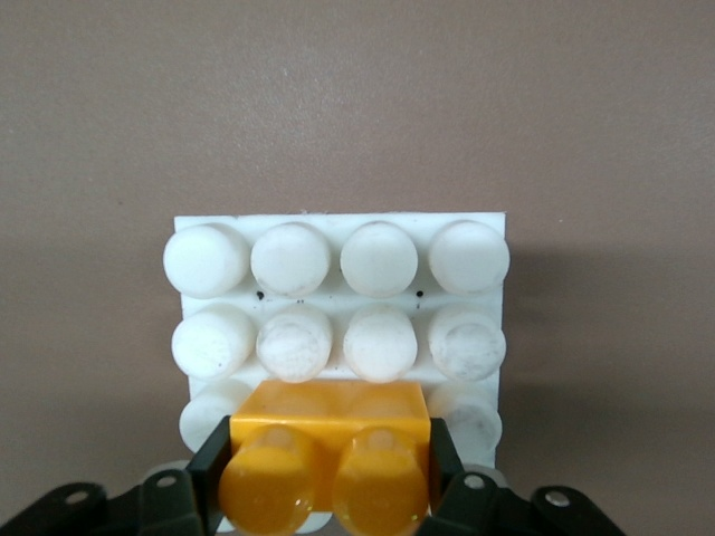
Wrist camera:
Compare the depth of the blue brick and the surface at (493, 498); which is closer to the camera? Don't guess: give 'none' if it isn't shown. none
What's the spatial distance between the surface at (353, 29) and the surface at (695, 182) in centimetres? about 14.0 cm
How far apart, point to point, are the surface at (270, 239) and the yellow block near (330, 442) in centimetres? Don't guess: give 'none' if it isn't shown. about 7.0 cm
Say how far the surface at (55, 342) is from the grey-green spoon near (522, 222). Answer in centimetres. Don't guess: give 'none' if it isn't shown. none
